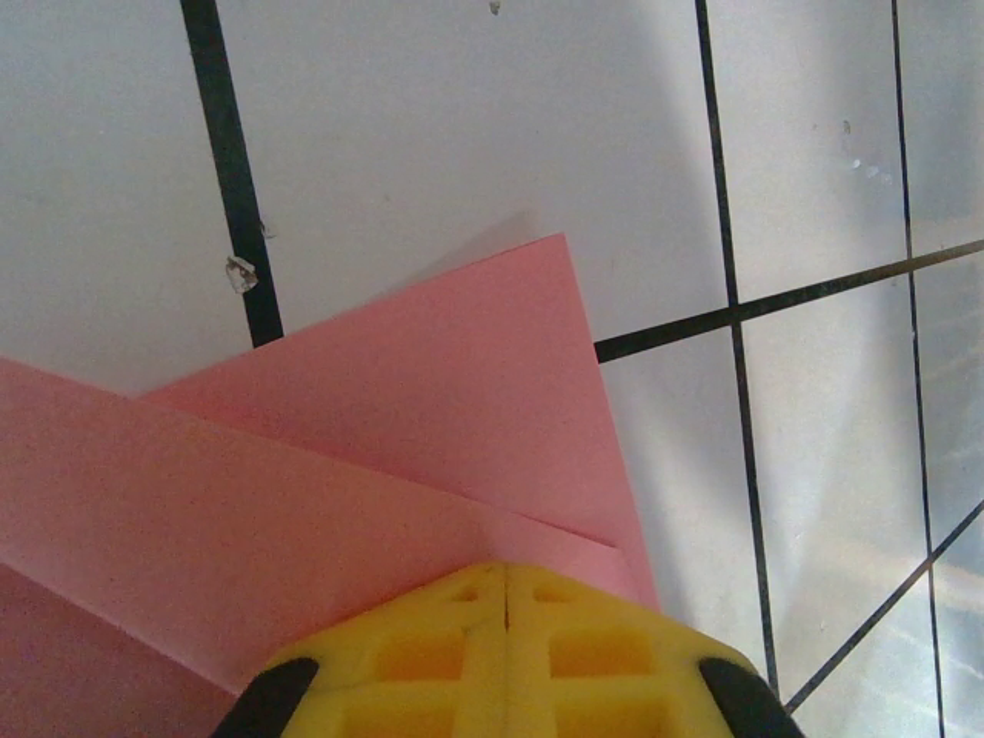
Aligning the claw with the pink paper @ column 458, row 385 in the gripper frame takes 1 centimeter to the left and 3 centimeters up.
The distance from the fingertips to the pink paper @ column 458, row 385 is 3 centimeters.
